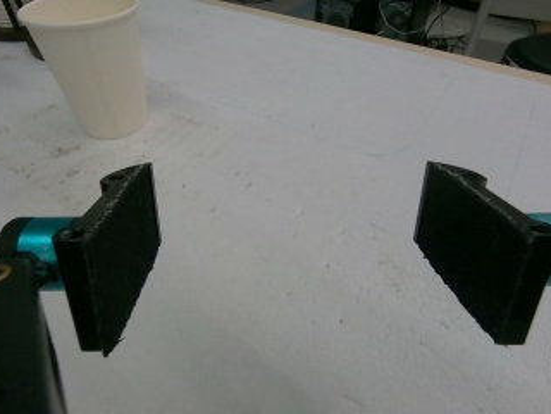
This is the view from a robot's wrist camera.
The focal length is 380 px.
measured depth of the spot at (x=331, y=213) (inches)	9.4
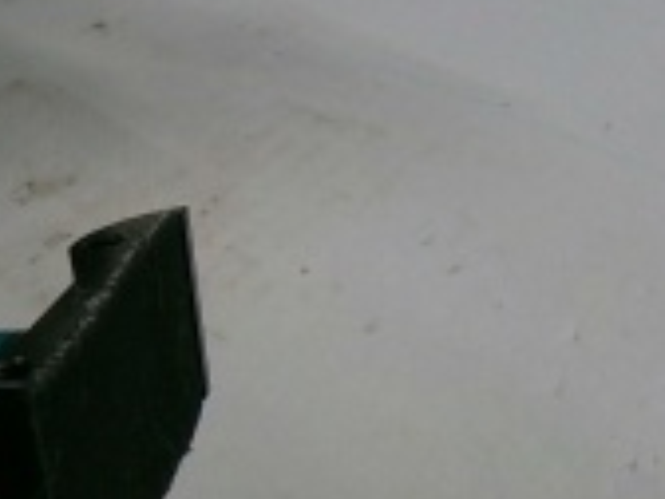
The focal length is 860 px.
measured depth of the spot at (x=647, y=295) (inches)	9.2
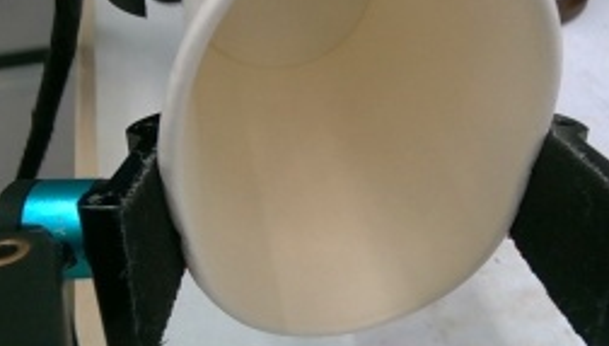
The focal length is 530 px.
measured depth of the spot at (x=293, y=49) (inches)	6.5
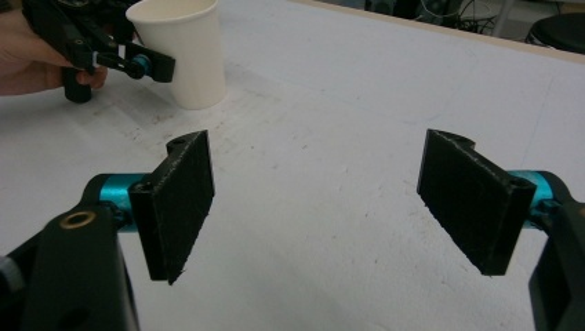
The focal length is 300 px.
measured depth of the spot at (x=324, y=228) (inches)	7.8
